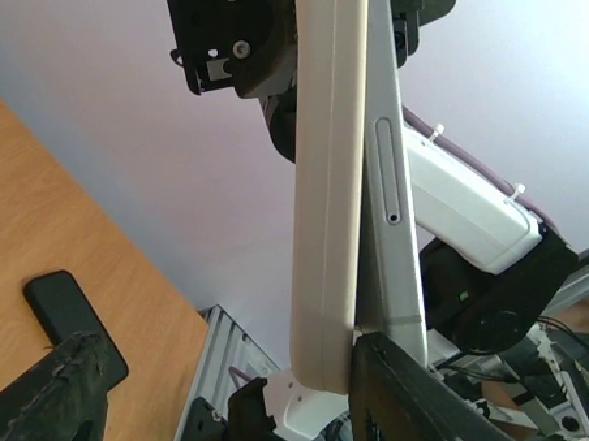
The case at column 330, row 160 is the target. How far do I shift sideways and vertically to align? Use a full sentence.
Lining the jaws up with the case at column 330, row 160 requires a translation of 1.8 centimetres right and 3.6 centimetres up.
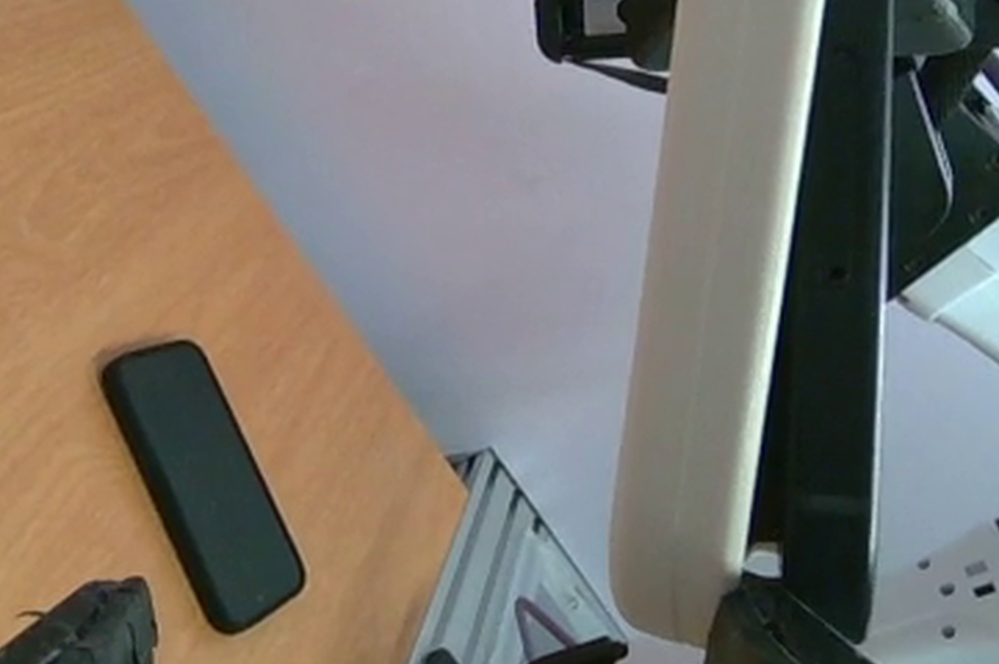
The case at column 720, row 159 is the target. How far do I shift sideways and vertically to align? Use a full sentence.
Lining the jaws up with the case at column 720, row 159 requires a translation of 2.6 centimetres right and 3.8 centimetres up.
